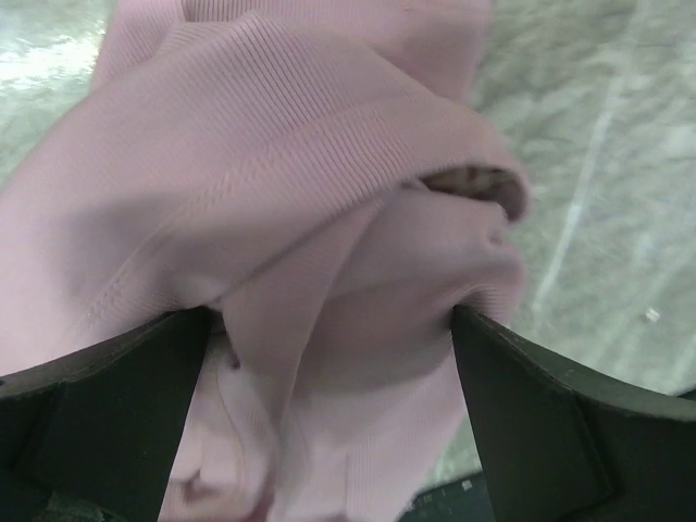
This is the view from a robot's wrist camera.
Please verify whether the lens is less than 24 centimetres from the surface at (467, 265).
Yes

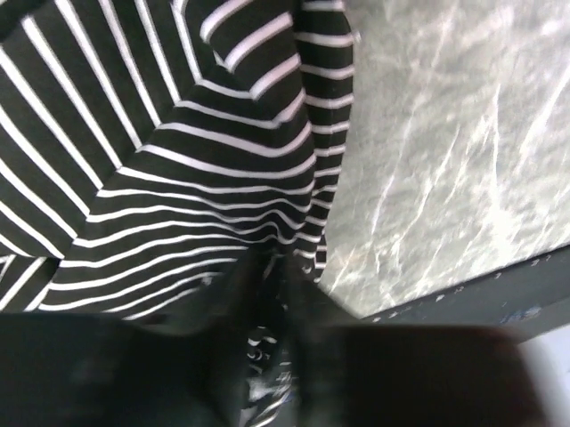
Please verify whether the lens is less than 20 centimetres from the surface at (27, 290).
Yes

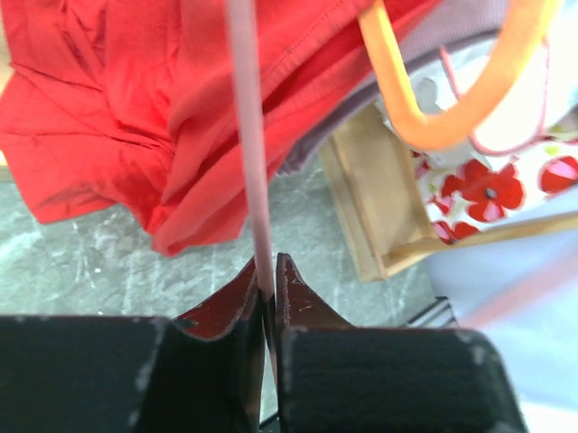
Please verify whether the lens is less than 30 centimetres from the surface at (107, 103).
No

